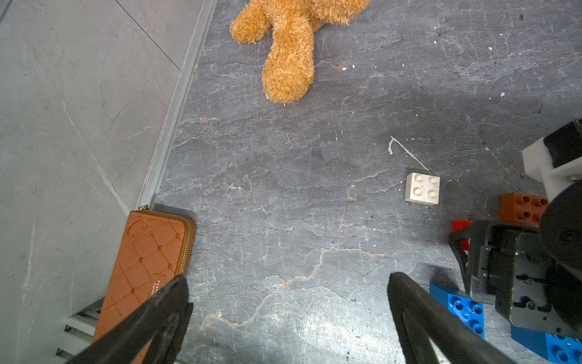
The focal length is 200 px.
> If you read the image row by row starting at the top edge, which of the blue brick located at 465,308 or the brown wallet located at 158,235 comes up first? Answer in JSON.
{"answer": "the brown wallet"}
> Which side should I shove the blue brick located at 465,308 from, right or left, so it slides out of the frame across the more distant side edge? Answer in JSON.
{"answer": "right"}
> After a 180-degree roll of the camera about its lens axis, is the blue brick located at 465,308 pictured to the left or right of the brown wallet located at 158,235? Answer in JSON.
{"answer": "left"}
